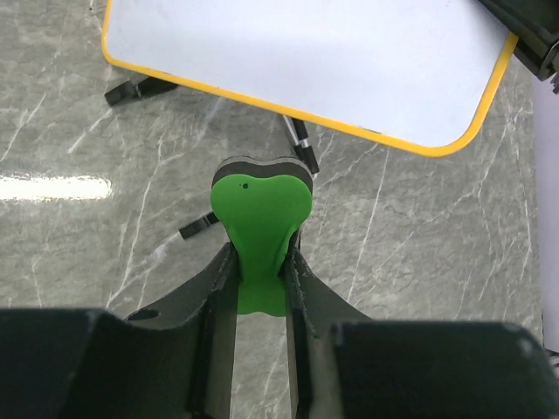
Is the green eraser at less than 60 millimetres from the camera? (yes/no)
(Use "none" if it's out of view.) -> no
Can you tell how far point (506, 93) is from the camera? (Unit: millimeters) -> 632 millimetres
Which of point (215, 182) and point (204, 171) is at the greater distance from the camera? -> point (204, 171)
